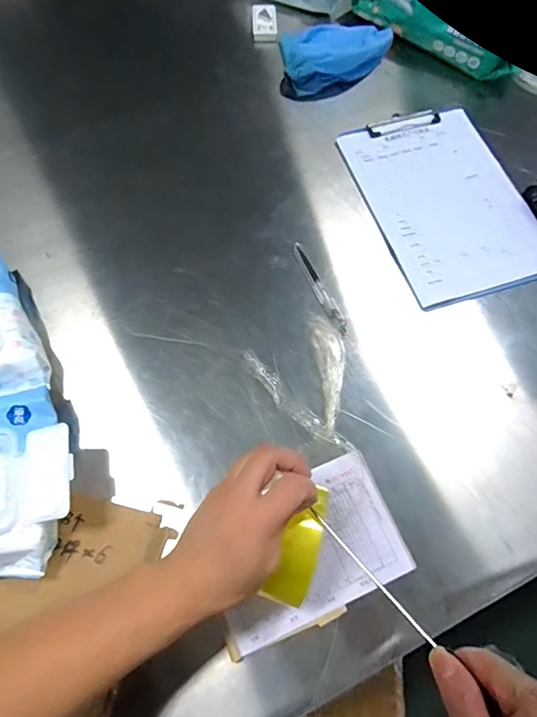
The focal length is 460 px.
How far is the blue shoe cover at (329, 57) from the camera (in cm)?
72.3
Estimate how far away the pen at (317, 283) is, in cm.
58.2
